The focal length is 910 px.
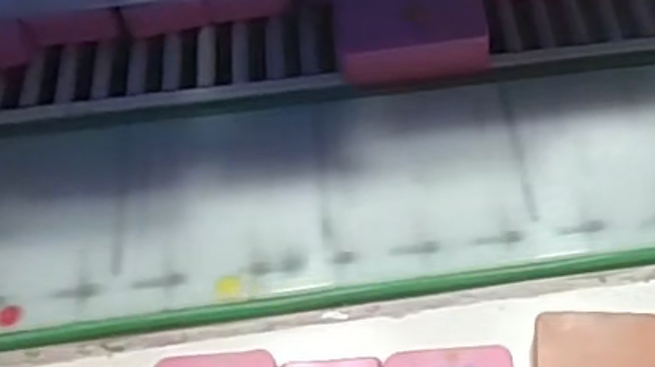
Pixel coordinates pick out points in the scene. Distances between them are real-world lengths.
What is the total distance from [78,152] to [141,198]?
5.2 centimetres

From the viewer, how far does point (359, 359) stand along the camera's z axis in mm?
376

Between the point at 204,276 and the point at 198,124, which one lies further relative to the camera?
the point at 198,124

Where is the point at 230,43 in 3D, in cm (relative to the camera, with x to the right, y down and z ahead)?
(-5.2, -7.6, 52.2)

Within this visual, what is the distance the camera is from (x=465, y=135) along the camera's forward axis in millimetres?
450

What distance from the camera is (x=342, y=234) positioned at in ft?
1.392

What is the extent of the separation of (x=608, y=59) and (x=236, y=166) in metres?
0.203

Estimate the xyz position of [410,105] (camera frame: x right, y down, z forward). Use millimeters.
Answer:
(43, -40, 469)

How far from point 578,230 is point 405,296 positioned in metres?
0.085

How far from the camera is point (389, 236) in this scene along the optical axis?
0.420m

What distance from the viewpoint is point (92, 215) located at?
449 mm

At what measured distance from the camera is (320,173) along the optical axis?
1.471 ft

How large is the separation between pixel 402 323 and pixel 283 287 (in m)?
0.056

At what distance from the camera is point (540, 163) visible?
43.2 centimetres

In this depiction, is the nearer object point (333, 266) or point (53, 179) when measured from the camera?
point (333, 266)

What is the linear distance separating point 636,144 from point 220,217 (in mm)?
203

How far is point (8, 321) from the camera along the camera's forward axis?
0.422 metres

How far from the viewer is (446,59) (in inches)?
19.06

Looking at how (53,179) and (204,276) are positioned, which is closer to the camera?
(204,276)

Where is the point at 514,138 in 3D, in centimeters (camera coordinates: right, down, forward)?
(9.3, -2.2, 44.4)

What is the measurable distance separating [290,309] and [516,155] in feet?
0.431
